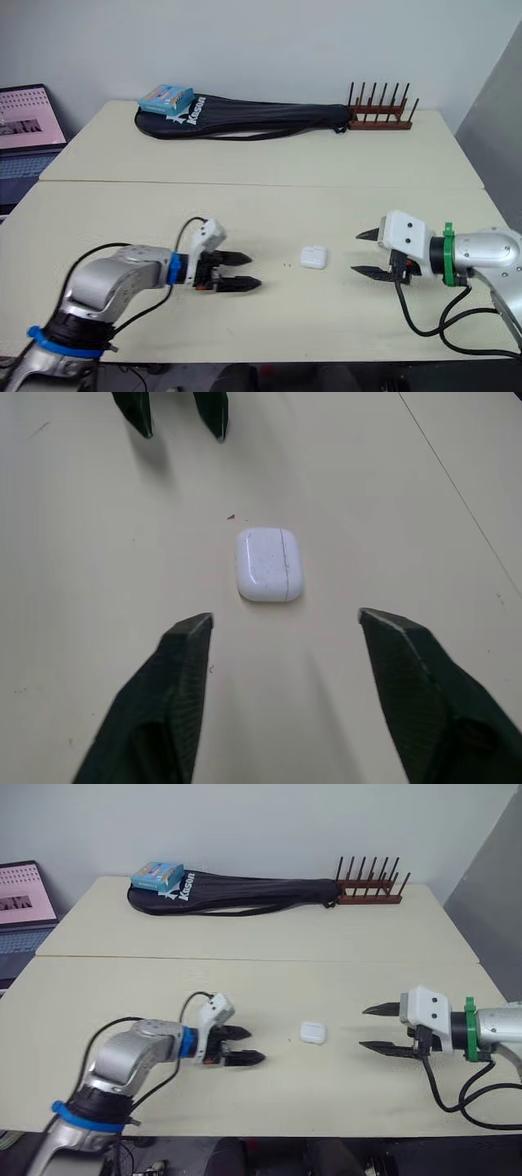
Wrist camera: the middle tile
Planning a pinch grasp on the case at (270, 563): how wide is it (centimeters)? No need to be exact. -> ~4 cm.
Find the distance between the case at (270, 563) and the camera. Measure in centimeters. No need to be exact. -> ~21 cm.
